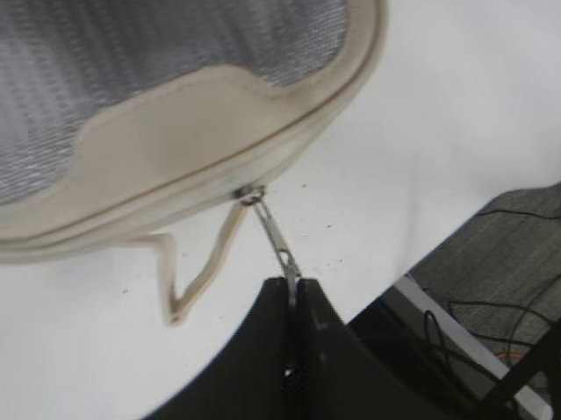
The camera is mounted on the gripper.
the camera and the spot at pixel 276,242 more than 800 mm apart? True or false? False.
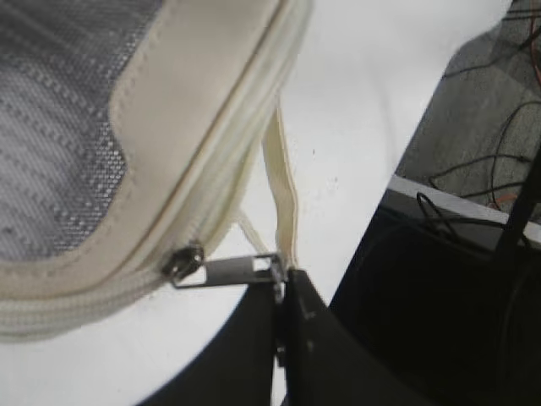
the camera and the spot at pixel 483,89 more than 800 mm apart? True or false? True.
